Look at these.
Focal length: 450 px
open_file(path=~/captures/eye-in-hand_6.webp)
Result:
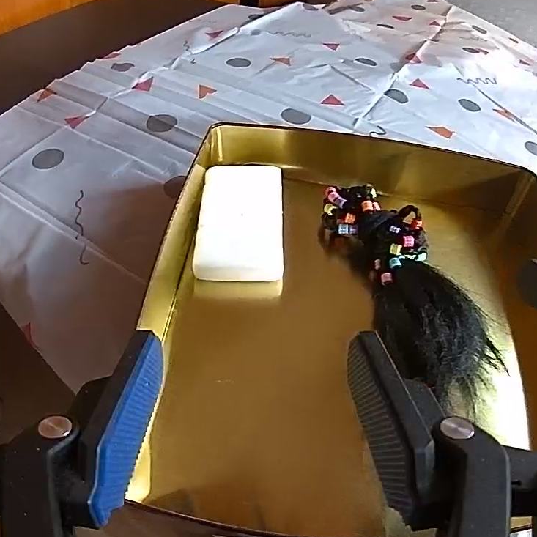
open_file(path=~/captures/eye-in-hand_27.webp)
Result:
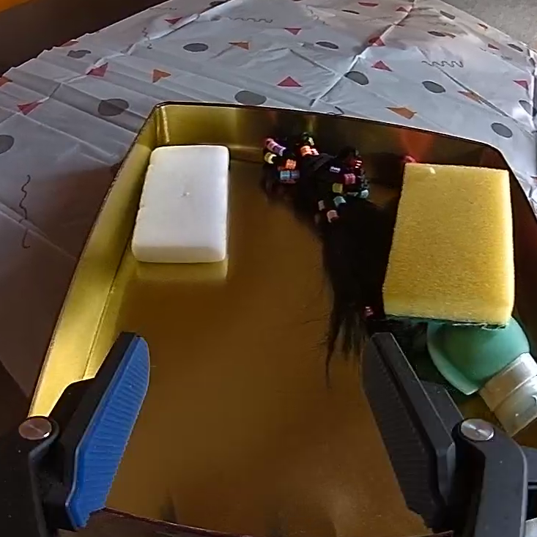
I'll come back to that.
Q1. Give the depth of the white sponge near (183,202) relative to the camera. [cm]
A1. Approx. 29.1 centimeters.

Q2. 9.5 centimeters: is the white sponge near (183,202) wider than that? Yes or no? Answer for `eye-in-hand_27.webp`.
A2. No.

